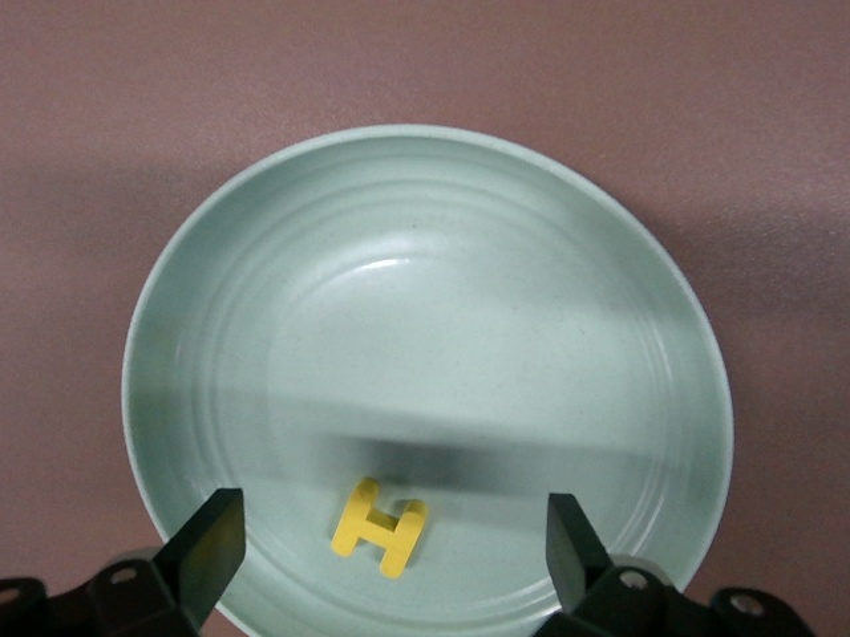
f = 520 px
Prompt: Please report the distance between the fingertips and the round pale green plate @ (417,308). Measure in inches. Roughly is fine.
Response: ~3 in.

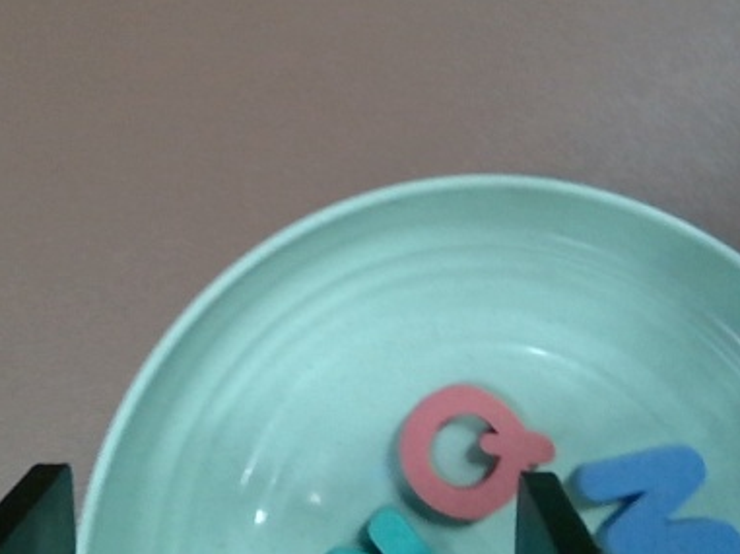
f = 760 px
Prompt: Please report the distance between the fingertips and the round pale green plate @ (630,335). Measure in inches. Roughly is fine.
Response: ~4 in.

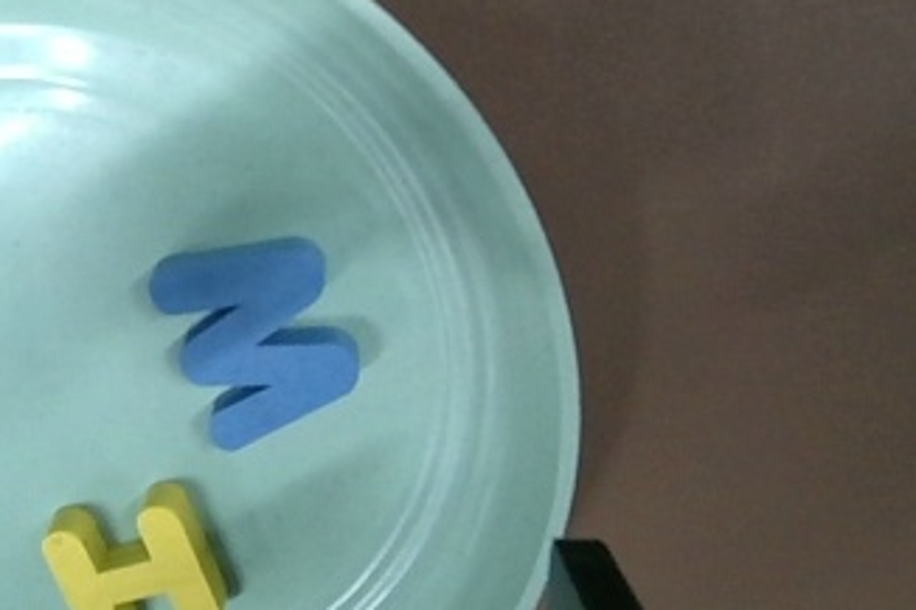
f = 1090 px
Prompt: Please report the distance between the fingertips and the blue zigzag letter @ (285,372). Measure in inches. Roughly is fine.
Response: ~2 in.

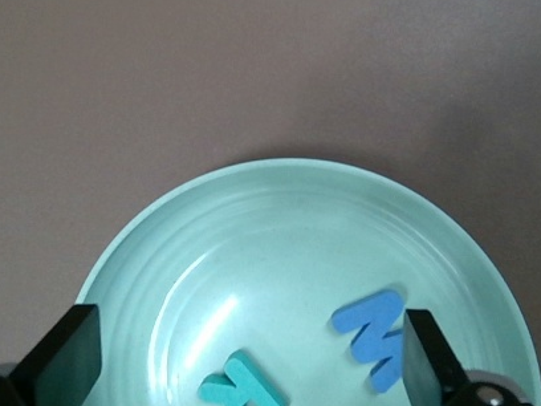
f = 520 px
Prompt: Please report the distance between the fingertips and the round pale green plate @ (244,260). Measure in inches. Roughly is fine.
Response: ~3 in.

